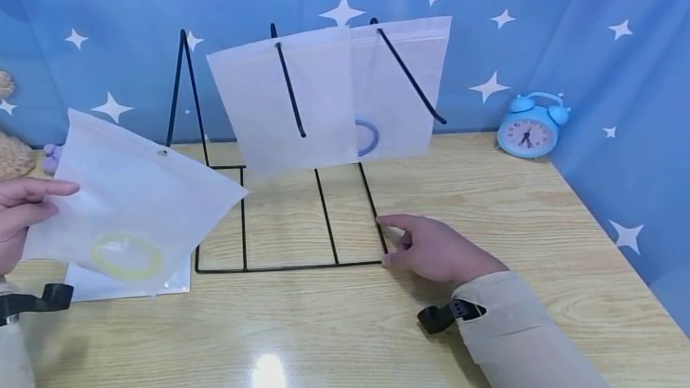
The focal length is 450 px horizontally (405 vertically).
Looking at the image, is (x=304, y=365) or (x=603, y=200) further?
(x=603, y=200)

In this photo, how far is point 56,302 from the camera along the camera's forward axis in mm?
401

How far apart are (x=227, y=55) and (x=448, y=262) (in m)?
0.355

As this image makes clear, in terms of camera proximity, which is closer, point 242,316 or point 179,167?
point 179,167

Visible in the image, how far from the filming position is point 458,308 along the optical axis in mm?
516

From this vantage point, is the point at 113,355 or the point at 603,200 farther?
the point at 603,200

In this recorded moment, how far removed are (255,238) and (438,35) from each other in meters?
0.371

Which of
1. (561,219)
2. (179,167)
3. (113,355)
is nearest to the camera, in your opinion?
(179,167)

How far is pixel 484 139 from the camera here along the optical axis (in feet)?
2.735

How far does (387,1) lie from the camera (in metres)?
0.616

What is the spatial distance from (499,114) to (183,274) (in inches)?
23.29

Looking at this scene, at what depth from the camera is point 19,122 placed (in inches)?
25.03

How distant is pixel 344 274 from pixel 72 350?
1.106 ft

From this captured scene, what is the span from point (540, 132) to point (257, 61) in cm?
50.4

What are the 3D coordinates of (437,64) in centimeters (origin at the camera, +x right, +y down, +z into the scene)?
(11.0, -17.3, 55.0)

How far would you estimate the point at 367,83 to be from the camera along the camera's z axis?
1.854 ft

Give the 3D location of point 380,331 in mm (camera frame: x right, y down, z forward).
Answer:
(39, 178, 555)

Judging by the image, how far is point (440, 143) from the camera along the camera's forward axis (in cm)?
81.4

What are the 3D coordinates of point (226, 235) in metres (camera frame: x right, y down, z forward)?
(-0.166, 0.065, 0.616)

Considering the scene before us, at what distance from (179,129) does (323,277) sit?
0.332 meters

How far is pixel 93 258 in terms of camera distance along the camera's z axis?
45.4 centimetres

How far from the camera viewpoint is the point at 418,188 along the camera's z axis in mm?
731

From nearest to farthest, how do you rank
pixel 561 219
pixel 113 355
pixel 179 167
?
pixel 179 167
pixel 113 355
pixel 561 219
